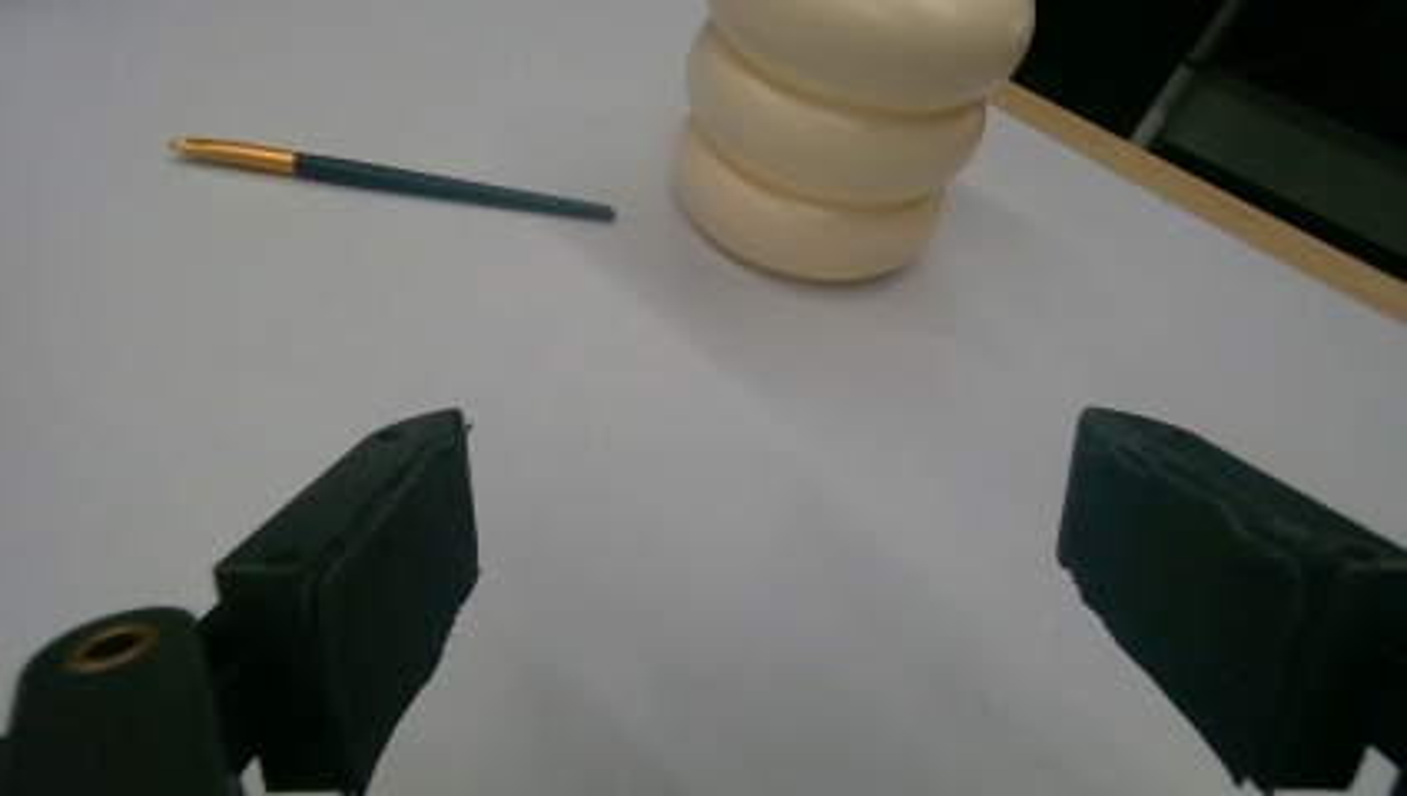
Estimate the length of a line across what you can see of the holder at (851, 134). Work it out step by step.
Real size: about 9.9 cm
Edges: (678, 140), (977, 140)
Size in the image = 977 - 678 = 299 px
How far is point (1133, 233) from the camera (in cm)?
32.8
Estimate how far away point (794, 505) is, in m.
0.196
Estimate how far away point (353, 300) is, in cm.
21.5
